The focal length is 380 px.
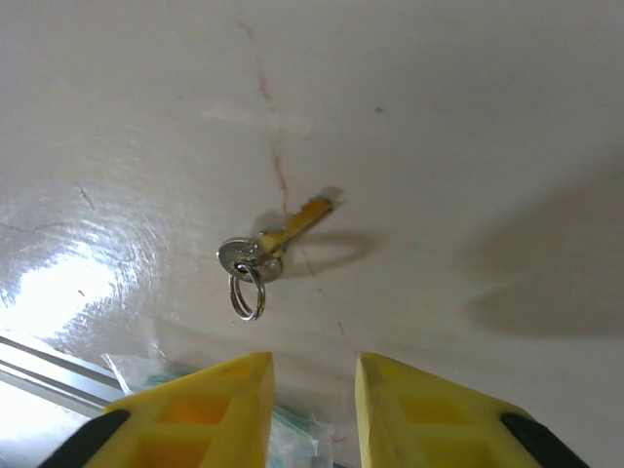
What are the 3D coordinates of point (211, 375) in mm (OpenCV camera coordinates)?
(-20, 29, 77)

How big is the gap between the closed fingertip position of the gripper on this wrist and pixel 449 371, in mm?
35

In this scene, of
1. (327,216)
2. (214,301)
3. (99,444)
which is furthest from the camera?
(214,301)

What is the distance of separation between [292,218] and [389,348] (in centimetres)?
4.4

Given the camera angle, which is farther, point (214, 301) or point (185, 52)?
point (214, 301)

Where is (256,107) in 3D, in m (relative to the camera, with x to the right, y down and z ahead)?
(-0.010, -0.023, 0.071)

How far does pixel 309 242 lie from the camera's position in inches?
3.40

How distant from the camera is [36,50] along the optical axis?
79 mm

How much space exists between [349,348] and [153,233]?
62mm

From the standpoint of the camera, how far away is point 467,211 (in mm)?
69

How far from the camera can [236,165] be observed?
0.080 meters

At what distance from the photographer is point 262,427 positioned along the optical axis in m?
0.080

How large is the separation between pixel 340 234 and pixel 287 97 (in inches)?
1.19

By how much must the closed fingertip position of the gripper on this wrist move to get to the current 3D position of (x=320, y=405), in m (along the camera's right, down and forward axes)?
(0.002, 0.024, 0.034)

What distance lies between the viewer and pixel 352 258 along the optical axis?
8.5cm

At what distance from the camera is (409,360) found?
0.326 ft

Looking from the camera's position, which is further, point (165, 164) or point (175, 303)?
point (175, 303)

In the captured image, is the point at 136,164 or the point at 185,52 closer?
the point at 185,52

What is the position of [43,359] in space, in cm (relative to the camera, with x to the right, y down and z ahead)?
(-13.4, 6.4, 19.0)

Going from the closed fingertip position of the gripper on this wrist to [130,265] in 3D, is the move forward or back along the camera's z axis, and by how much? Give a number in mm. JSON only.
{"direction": "forward", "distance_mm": 22}

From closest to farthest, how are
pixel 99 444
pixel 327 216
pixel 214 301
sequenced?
1. pixel 99 444
2. pixel 327 216
3. pixel 214 301

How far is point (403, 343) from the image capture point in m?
0.096

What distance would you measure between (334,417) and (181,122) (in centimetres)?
10.6

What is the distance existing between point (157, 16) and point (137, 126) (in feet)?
0.080

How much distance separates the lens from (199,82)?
72 millimetres

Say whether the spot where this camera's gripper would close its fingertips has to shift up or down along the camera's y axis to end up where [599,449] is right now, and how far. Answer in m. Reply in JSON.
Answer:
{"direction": "down", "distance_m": 0.021}

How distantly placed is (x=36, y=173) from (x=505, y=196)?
0.115 m
